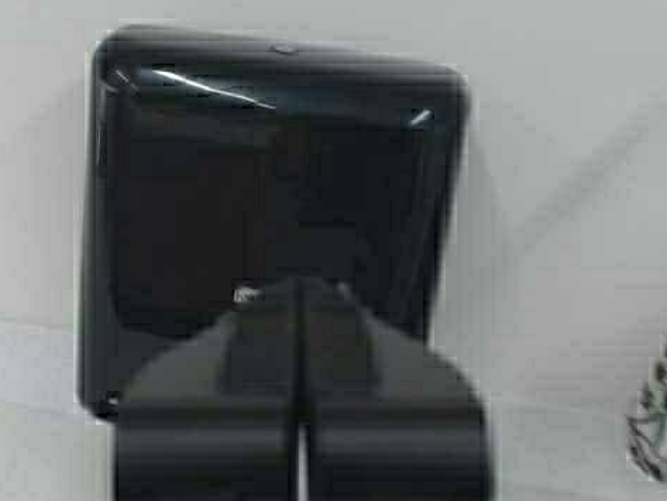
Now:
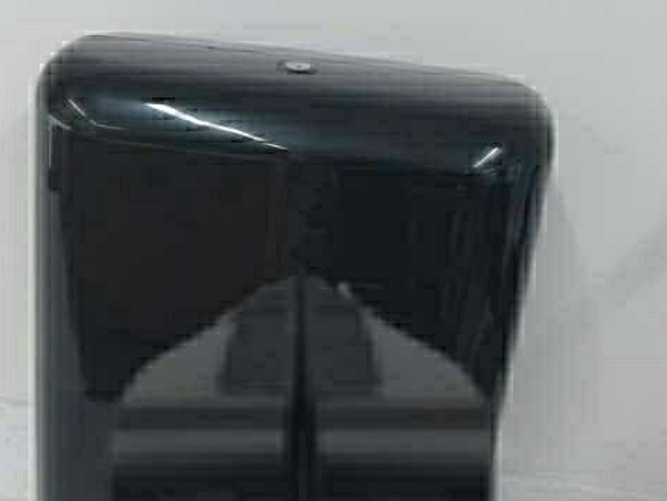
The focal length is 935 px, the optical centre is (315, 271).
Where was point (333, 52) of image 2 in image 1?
[311, 46]
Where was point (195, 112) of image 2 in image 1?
[212, 79]
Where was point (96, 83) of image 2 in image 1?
[139, 58]
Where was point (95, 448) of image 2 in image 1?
[126, 337]
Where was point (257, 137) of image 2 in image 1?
[255, 100]
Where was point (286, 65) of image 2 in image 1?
[276, 49]
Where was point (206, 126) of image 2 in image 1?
[218, 93]
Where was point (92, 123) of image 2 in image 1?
[134, 89]
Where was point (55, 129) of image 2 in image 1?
[106, 92]
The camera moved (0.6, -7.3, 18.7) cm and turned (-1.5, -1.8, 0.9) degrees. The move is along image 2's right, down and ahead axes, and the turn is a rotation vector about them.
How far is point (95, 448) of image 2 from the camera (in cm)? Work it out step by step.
Match in image 1: (126, 337)
Lens distortion: small
With the camera's turn undone = (126, 337) rotated by (1.5, 1.8, -0.9) degrees = (158, 315)
Parallax in y = 315 - 448 = -133 px
Pixels from centre = 315 - 271 = 44 px
Depth = (focal length × move down - pixels from centre × move ahead) / parallax = (935 × (-7.3) - 44 × 18.7) / (-133) = (-6825.5 - 822.8) / (-133) = -7648.3 / (-133) = 57.5 cm
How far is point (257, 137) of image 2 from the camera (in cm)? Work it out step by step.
Match in image 1: (255, 100)
Lens distortion: small
With the camera's turn undone = (255, 100) rotated by (1.5, 1.8, -0.9) degrees = (281, 76)
Parallax in y = 76 - 137 = -61 px
Pixels from centre = 76 - 271 = -195 px
Depth = (focal length × move down - pixels from centre × move ahead) / parallax = (935 × (-7.3) - (-195) × 18.7) / (-61) = (-6825.5 - (-3646.5)) / (-61) = -3179 / (-61) = 52.1 cm
